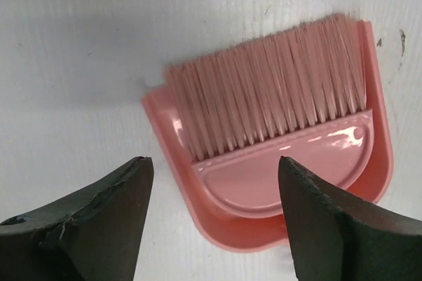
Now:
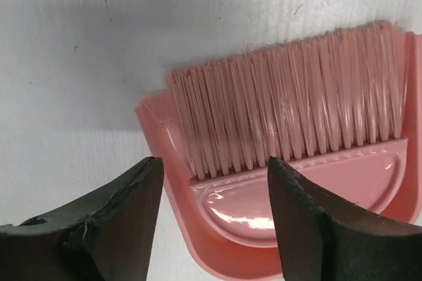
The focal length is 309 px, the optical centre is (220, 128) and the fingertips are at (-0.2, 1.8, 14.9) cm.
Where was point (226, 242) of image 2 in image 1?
[228, 215]
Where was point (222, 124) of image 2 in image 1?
[215, 110]
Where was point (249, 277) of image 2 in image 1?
[251, 246]
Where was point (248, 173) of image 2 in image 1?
[240, 150]
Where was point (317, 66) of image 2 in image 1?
[288, 54]
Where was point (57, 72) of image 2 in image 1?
[75, 76]
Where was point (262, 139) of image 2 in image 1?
[250, 121]
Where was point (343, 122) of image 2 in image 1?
[316, 100]
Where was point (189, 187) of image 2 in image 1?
[191, 166]
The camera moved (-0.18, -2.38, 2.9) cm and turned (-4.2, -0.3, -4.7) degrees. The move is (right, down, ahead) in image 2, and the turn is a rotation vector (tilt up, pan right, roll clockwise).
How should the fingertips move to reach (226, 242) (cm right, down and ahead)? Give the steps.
In image 1: (228, 215)
Lens distortion: small
With the camera's turn undone = (228, 215) rotated by (4.2, 0.3, 4.7) degrees = (223, 191)
Disparity in y = 191 - 242 = -51 px
Pixels from centre = 191 - 128 = 63 px
Depth = (focal length * move down - pixels from centre * move ahead) / disparity = (309 * (-2.38) - 63 * 2.9) / (-51) = (-735.42 - 182.7) / (-51) = -918.12 / (-51) = 18.0 cm
Right of the camera = (x - centre x) * depth / focal length = (226 - 220) * 18.0 / 309 = 0.3 cm
Down from the camera = (y - centre y) * depth / focal length = (242 - 128) * 18.0 / 309 = 6.6 cm
From the fingertips = (right, down, depth) - fingertips = (0.3, 6.6, 18.0) - (-0.2, 1.8, 14.9) = (0.5, 4.8, 3.1) cm
Between the fingers? no
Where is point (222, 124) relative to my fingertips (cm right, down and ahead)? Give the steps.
In image 1: (215, 110)
Lens distortion: small
With the camera's turn undone = (215, 110) rotated by (4.2, 0.3, 4.7) degrees = (219, 87)
Disparity in y = 87 - 124 = -37 px
Pixels from centre = 87 - 128 = -41 px
Depth = (focal length * move down - pixels from centre * move ahead) / disparity = (309 * (-2.38) - (-41) * 2.9) / (-37) = (-735.42 - (-118.9)) / (-37) = -616.52 / (-37) = 16.7 cm
Right of the camera = (x - centre x) * depth / focal length = (222 - 220) * 16.7 / 309 = 0.1 cm
Down from the camera = (y - centre y) * depth / focal length = (124 - 128) * 16.7 / 309 = -0.2 cm
From the fingertips = (right, down, depth) - fingertips = (0.1, -0.2, 16.7) - (-0.2, 1.8, 14.9) = (0.3, -2.0, 1.8) cm
Between the fingers? no
